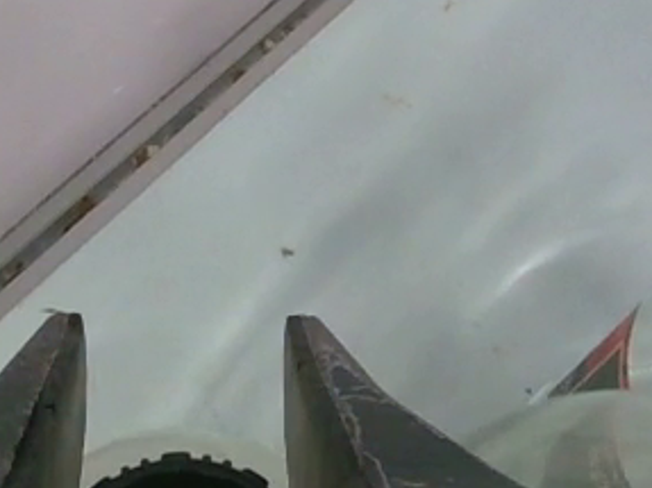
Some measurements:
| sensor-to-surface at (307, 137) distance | 42.0 cm |
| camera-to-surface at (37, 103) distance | 37.9 cm |
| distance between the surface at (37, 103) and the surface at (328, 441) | 30.4 cm |
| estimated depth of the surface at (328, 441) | 10.9 cm |
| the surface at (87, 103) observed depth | 41.1 cm |
